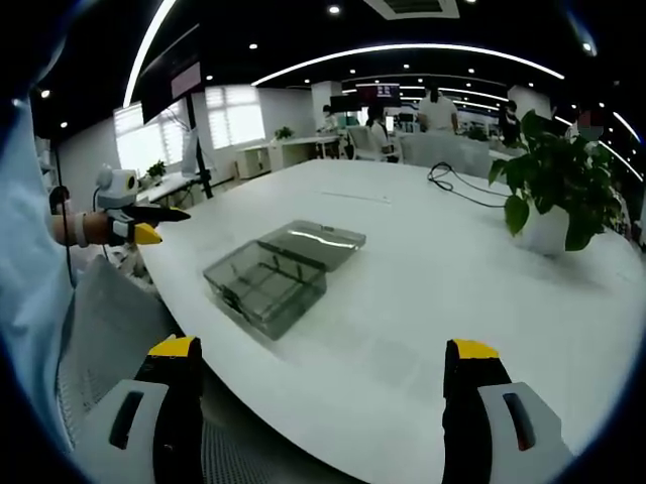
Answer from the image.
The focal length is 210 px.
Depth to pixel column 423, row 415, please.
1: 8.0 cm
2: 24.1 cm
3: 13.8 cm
3
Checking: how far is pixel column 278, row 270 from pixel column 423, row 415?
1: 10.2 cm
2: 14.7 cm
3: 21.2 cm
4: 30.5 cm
4
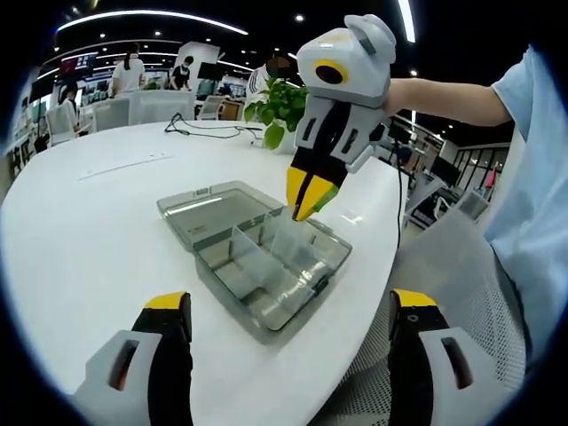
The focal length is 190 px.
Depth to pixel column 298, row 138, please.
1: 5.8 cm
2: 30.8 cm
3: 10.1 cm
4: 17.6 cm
4
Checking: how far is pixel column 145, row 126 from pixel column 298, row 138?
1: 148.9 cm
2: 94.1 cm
2
